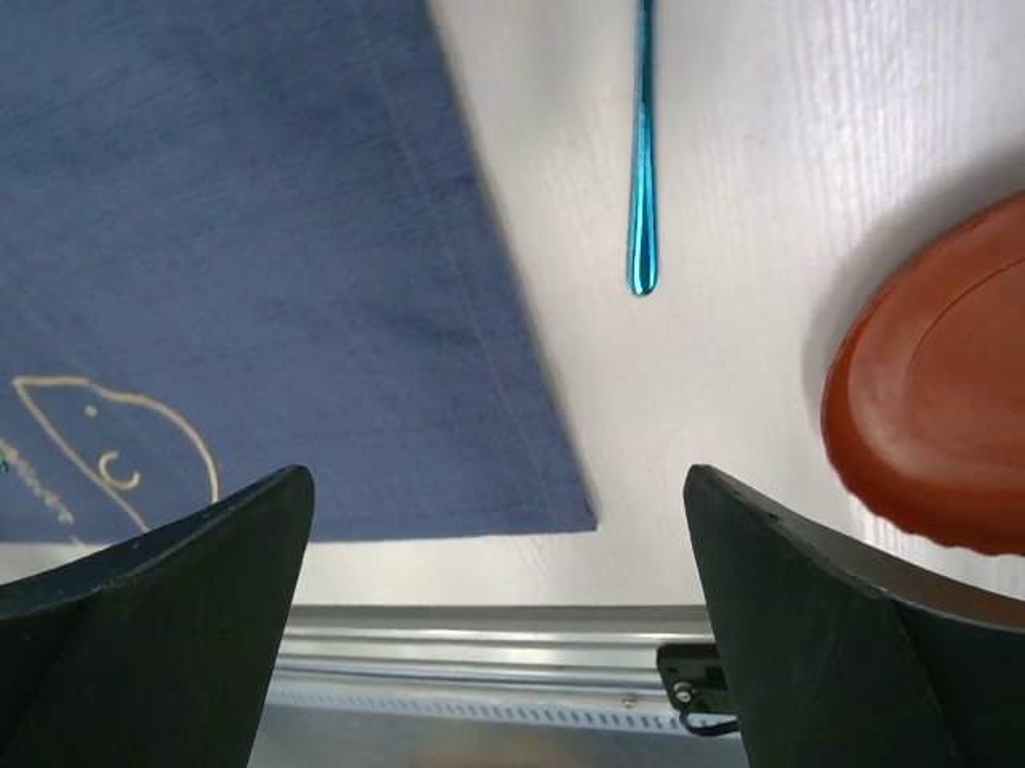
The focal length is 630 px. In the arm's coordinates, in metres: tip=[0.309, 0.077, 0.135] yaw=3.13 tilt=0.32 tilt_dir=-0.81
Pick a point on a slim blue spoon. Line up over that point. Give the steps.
Slim blue spoon: pixel (643, 248)
Going straight down, the gripper lands at: (571, 260)
Gap right in the image ≈ 0.027 m
Gap up in the image ≈ 0.009 m
Image right, in the arm's axes = (cos(yaw), sin(yaw)) = (cos(3.13), sin(3.13)) = (-1.000, 0.012)
Image up, in the arm's axes = (-sin(yaw), cos(yaw)) = (-0.012, -1.000)
Move = gap right * image right + gap up * image up = 0.027 * (-1.000, 0.012) + 0.009 * (-0.012, -1.000) = (-0.027, -0.009) m
Target = tip + move = (0.309, 0.077) + (-0.027, -0.009) = (0.282, 0.068) m
Length of the move = sqrt((-0.027)^2 + (-0.009)^2) = 0.028 m
Lined up before the move (within 0.02 m)? 0.028 >= 0.02, so no
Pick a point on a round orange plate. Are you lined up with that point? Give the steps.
Round orange plate: pixel (923, 400)
Going straight down, the gripper lands at: (571, 260)
Gap right in the image ≈ 0.145 m
Gap up in the image ≈ -0.043 m
Image right, in the arm's axes = (cos(yaw), sin(yaw)) = (cos(3.13), sin(3.13)) = (-1.000, 0.012)
Image up, in the arm's axes = (-sin(yaw), cos(yaw)) = (-0.012, -1.000)
Move = gap right * image right + gap up * image up = 0.145 * (-1.000, 0.012) + (-0.043) * (-0.012, -1.000) = (-0.144, 0.045) m
Target = tip + move = (0.309, 0.077) + (-0.144, 0.045) = (0.165, 0.122) m
Length of the move = sqrt((-0.144)^2 + 0.045^2) = 0.151 m
Lined up (within 0.02 m)? 0.151 >= 0.02, so no
